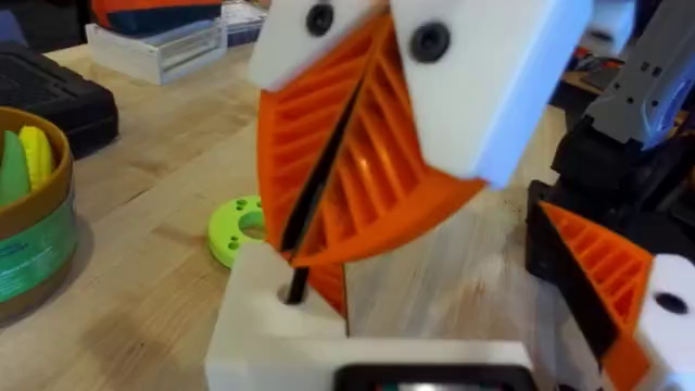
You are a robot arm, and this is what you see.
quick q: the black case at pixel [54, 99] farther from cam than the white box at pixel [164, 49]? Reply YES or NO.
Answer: NO.
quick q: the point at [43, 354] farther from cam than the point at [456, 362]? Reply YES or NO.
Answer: YES.
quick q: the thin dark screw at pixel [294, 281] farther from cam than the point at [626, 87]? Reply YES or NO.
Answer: NO.
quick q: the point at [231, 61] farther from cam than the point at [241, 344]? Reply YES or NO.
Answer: YES.
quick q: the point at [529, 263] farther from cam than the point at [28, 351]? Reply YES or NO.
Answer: YES.
